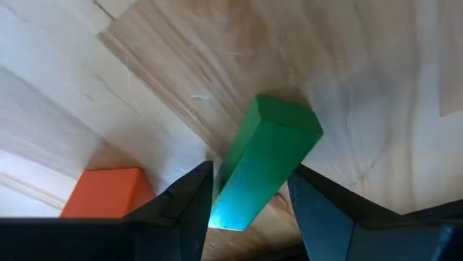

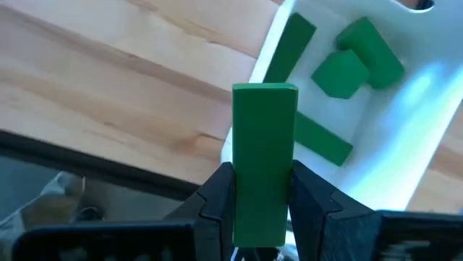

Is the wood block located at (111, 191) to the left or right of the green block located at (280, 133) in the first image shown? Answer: Left
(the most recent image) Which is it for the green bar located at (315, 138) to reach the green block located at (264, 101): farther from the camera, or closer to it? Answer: Closer
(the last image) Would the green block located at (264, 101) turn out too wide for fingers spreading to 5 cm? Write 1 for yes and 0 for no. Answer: 0
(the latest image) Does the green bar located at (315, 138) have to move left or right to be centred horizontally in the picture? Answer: Left
